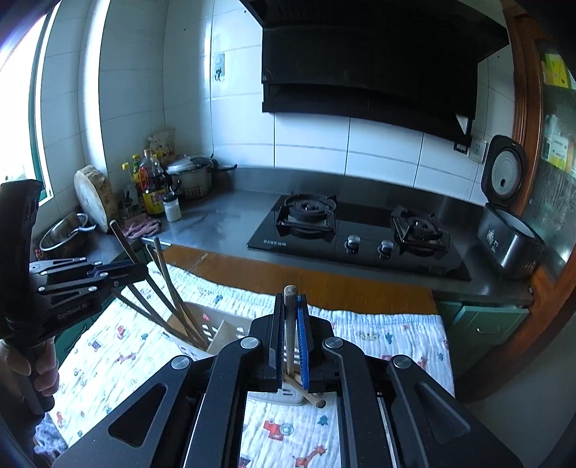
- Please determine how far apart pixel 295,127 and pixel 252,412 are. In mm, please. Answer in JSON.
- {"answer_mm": 979}
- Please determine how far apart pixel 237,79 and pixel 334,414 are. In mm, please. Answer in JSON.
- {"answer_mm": 1182}
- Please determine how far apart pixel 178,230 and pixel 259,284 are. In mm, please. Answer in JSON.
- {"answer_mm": 422}
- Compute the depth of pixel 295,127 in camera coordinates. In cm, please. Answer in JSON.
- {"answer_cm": 87.0}
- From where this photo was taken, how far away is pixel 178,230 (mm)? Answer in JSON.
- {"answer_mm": 743}
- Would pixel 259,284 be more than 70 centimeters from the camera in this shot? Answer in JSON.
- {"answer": false}
